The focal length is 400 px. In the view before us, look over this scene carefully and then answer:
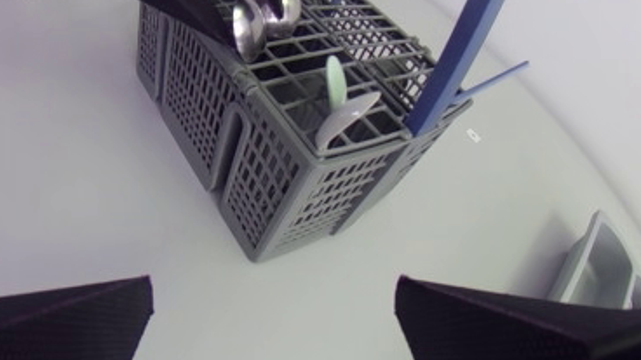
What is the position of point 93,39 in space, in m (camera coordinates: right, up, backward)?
(-0.220, 0.142, -0.327)

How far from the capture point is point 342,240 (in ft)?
0.97

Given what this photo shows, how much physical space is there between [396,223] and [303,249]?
0.293ft

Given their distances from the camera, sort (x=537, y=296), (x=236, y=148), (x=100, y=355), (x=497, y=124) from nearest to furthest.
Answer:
(x=100, y=355)
(x=236, y=148)
(x=537, y=296)
(x=497, y=124)

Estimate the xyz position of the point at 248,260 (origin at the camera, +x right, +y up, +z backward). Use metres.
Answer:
(-0.048, -0.054, -0.260)

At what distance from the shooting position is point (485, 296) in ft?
0.24

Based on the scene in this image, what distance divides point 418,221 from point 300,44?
0.628 ft

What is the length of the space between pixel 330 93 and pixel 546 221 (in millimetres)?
372

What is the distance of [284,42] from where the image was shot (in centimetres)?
21.0

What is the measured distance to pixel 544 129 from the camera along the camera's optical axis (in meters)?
0.55

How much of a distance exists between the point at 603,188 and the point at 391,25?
0.51 meters

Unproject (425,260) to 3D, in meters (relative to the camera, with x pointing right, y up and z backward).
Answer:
(0.088, -0.065, -0.315)

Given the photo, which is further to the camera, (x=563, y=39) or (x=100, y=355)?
(x=563, y=39)

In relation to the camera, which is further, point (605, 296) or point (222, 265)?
point (605, 296)

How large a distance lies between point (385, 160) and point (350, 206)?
49 millimetres

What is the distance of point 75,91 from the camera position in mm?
284

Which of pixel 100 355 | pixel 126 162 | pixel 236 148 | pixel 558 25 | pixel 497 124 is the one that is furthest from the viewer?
pixel 558 25

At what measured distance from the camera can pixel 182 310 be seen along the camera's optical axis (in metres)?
0.22

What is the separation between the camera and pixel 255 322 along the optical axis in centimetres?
23.6

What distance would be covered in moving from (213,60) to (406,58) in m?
0.12

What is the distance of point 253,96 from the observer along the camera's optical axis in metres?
0.18

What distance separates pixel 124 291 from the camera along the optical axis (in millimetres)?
78

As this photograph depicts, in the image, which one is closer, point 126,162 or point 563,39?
point 126,162
